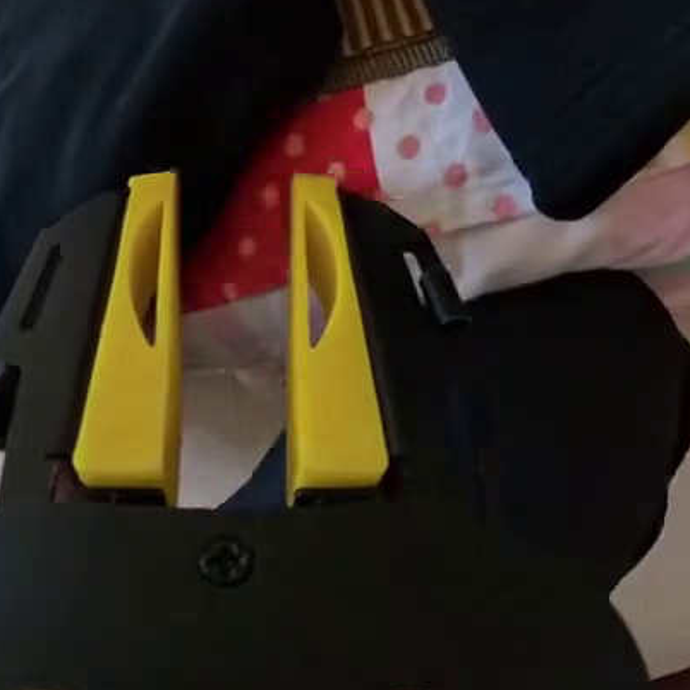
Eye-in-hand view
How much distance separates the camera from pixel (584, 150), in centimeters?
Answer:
I'd say 12.3 cm.
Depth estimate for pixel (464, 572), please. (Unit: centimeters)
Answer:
5.8 cm or so.
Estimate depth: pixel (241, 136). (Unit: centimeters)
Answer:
It's about 16.4 cm away.
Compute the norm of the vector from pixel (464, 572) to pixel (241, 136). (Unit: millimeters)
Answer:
About 158 mm apart.
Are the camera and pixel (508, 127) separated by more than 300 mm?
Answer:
No
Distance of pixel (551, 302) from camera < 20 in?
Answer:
Yes
